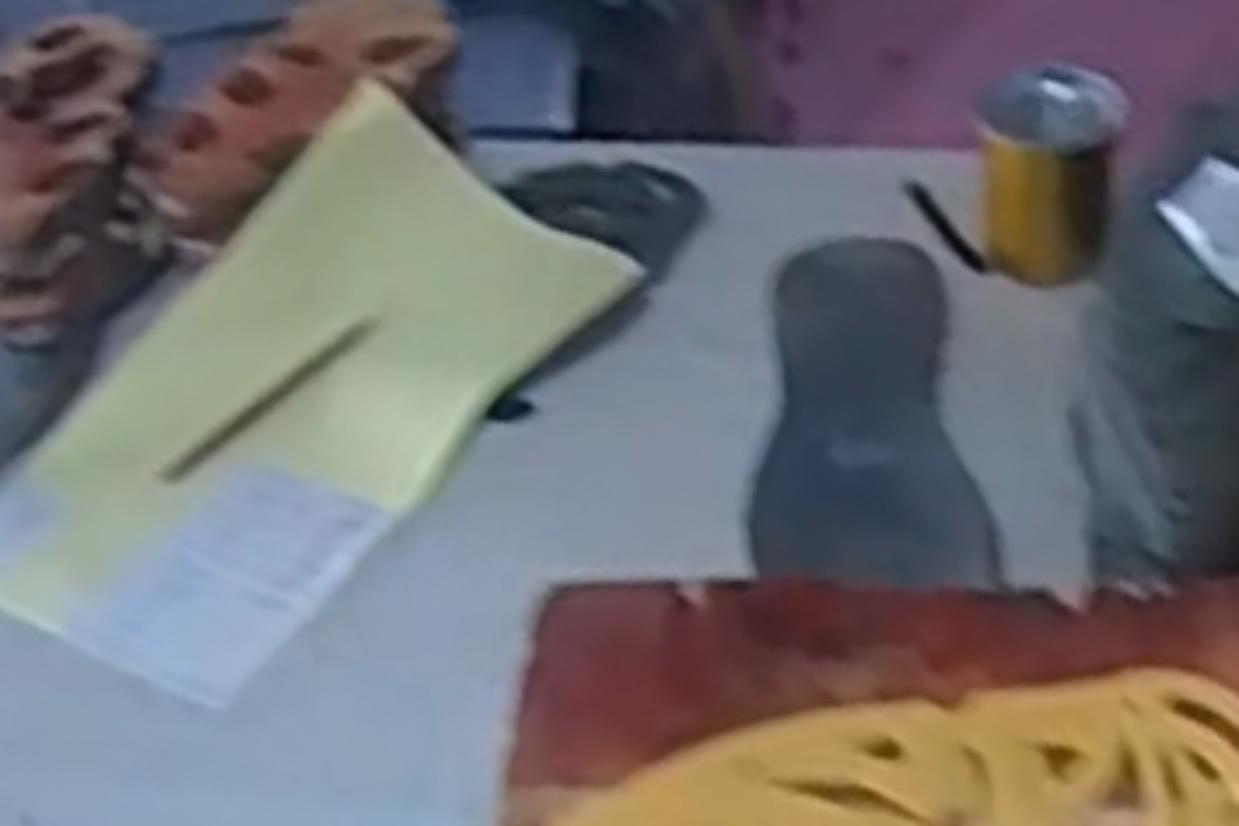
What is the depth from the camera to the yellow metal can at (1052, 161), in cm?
114.5
